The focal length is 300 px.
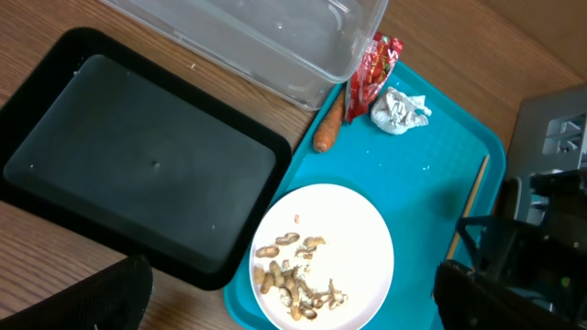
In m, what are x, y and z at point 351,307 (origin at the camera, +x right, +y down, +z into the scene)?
(0.072, 0.178, 0.373)

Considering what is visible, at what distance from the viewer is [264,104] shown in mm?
390

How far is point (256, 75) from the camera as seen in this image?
0.39m

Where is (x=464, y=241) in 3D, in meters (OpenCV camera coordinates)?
(0.216, 0.096, 0.375)

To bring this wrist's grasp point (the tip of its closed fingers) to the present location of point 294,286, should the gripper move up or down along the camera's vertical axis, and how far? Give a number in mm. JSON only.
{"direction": "down", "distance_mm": 109}

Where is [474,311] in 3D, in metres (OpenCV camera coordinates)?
(0.047, 0.038, 0.076)

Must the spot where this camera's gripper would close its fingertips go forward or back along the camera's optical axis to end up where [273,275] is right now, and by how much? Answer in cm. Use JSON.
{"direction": "forward", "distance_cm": 25.7}

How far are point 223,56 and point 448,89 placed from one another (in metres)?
0.36

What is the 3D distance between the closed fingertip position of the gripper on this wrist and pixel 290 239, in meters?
0.28

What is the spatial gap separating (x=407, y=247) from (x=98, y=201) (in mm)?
390

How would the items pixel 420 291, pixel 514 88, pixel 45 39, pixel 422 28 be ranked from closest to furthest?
pixel 45 39 < pixel 420 291 < pixel 422 28 < pixel 514 88

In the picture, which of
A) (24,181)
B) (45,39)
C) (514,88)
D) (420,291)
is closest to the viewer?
(24,181)

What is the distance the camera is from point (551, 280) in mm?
277

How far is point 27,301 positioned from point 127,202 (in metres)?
0.13

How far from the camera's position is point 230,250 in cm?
35.0

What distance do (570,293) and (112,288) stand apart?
353mm

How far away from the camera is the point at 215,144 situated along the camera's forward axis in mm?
362

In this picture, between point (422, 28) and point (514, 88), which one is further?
point (514, 88)

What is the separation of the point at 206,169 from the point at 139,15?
20.4cm

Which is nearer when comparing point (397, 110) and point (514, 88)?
point (397, 110)

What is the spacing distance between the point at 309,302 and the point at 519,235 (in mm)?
235

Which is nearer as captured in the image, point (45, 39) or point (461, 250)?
point (45, 39)

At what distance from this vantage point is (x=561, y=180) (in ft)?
0.98

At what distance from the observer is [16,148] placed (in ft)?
1.00

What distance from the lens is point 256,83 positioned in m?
0.39

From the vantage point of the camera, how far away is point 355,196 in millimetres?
383

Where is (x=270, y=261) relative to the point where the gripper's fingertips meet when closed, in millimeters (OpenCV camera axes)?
(-28, 81, 262)
